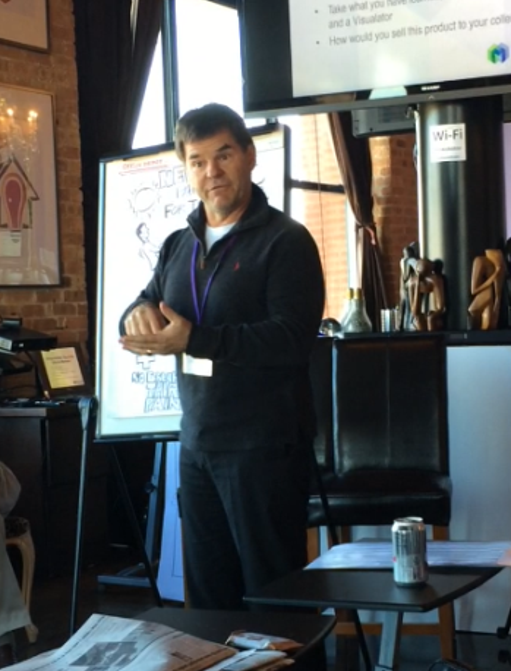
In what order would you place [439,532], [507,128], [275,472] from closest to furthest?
[275,472]
[439,532]
[507,128]

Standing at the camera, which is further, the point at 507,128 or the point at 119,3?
the point at 507,128

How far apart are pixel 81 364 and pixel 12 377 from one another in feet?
1.23

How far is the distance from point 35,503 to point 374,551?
292 cm

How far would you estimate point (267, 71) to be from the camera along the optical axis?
14.9ft

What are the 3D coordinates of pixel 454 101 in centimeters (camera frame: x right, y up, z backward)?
(74, 86, -437)

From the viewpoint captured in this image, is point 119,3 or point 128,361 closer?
point 128,361

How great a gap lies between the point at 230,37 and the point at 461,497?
4.72 meters

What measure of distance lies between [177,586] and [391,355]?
1.30m

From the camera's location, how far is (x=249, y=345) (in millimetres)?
2464

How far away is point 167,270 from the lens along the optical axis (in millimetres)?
2755

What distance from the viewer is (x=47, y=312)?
5644mm

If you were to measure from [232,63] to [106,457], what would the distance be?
130 inches

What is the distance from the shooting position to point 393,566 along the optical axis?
2.15 metres

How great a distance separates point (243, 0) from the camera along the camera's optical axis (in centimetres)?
458

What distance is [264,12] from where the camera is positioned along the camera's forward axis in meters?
4.55

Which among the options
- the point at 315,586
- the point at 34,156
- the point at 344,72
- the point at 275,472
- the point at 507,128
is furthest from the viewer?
the point at 507,128

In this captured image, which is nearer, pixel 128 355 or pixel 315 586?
pixel 315 586

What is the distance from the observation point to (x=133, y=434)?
369cm

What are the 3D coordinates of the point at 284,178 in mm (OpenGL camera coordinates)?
(92, 491, -3692)

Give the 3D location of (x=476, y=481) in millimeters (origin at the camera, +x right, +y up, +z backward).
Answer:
(714, -470, -3735)

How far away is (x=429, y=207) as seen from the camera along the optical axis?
4.40 metres

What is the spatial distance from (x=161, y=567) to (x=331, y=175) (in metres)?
4.95
